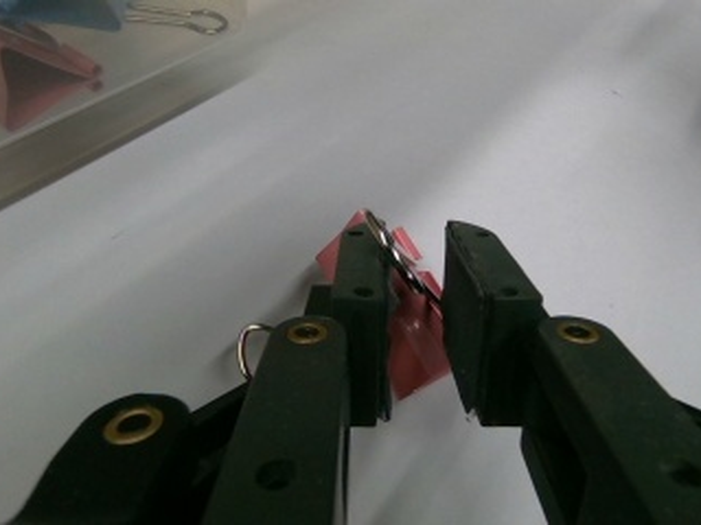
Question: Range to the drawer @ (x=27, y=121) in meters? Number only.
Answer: 0.118

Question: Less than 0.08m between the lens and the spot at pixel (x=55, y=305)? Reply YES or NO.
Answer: NO.

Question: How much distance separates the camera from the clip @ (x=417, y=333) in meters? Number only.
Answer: 0.101

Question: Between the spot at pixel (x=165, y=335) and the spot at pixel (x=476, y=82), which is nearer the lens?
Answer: spot at pixel (x=165, y=335)

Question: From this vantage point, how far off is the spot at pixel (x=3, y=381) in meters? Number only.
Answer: 0.111

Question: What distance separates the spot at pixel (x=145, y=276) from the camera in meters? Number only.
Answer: 0.129

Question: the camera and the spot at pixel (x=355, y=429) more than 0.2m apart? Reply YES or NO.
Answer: NO.

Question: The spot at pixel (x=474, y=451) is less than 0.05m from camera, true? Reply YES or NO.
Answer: NO.

